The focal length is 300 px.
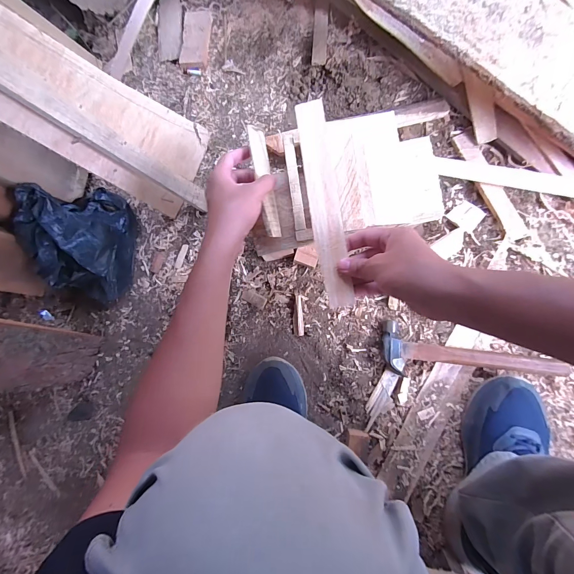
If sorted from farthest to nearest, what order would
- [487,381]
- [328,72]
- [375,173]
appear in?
[328,72] > [487,381] > [375,173]

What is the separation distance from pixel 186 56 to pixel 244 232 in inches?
19.08

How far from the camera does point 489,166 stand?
533 mm

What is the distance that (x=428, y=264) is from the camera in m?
0.274

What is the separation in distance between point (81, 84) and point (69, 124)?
71mm

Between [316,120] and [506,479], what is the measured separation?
1.588 ft

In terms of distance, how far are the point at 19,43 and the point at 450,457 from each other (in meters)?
0.848

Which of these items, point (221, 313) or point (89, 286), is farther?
point (89, 286)

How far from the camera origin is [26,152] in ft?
1.624

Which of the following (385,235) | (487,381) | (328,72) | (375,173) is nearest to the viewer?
(385,235)

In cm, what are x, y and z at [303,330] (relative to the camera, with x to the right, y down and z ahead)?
(3.0, 7.9, 55.4)

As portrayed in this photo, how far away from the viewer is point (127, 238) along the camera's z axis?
57.9 centimetres

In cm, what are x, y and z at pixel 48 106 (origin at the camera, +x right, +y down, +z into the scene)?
(-30.2, -22.9, 37.5)

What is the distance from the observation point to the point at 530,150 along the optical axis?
514 mm

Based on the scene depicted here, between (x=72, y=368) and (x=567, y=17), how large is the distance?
0.975m

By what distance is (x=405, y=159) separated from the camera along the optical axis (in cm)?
42.5

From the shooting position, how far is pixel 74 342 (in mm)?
556

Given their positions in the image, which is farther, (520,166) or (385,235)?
(520,166)

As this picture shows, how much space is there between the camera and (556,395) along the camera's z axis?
506mm

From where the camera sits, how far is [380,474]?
1.708ft

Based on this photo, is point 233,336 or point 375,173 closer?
point 375,173

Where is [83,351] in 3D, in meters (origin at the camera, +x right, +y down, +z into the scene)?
(-0.395, 0.126, 0.581)

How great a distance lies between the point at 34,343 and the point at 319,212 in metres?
0.516
